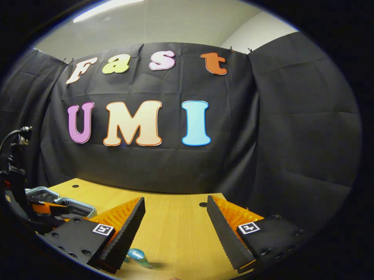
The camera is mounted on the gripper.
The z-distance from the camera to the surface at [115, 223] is 7.3 centimetres.
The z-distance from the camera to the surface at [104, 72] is 67.9 centimetres.
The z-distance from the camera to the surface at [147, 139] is 73.1 centimetres.
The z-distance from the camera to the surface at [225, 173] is 83.7 centimetres.
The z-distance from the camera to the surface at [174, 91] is 77.5 centimetres.
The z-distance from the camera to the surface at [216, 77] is 81.5 centimetres.
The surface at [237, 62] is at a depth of 83.8 centimetres.
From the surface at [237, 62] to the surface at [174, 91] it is 69.6 centimetres.
